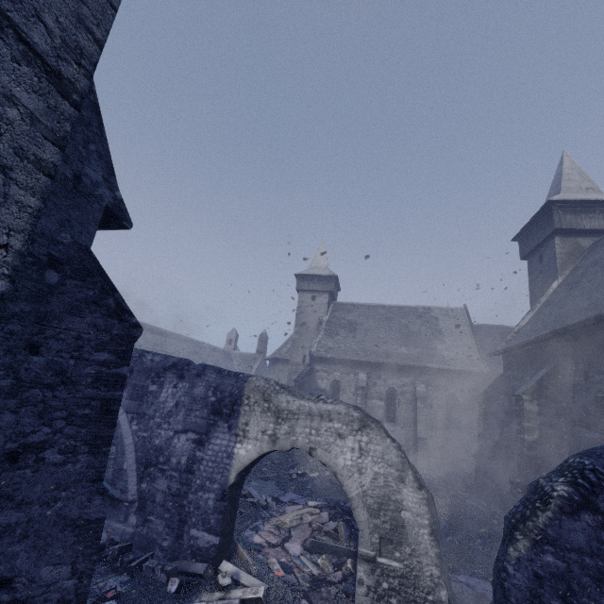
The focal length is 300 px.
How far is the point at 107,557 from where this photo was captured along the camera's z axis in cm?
652

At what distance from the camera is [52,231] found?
4.86 m

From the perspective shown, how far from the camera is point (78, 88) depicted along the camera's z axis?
2721mm

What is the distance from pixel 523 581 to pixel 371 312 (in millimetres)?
25476

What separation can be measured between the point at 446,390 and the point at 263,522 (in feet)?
58.9

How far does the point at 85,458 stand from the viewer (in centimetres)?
486

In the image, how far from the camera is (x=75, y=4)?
266 cm

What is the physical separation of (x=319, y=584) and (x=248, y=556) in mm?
1720

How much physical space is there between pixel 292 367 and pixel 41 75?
1061 inches

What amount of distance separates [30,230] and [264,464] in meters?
15.4

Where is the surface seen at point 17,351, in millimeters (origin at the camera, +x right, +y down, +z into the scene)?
(-4218, 734, 4477)

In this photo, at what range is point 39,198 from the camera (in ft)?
8.05

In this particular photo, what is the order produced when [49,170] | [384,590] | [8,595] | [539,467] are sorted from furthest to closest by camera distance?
[539,467]
[384,590]
[8,595]
[49,170]

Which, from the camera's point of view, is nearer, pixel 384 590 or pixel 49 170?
pixel 49 170

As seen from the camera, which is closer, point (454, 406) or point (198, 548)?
point (198, 548)

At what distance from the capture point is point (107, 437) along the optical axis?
16.6 ft

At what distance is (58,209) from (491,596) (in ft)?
39.2

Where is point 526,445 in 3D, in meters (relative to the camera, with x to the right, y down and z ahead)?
(7.58, 4.87, 10.21)

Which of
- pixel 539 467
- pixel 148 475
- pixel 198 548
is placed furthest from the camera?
pixel 539 467

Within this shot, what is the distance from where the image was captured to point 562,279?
15.3 meters

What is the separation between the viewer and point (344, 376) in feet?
80.6

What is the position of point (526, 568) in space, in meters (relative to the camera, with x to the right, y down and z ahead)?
(3.01, 3.58, 4.06)

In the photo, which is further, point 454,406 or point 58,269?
point 454,406
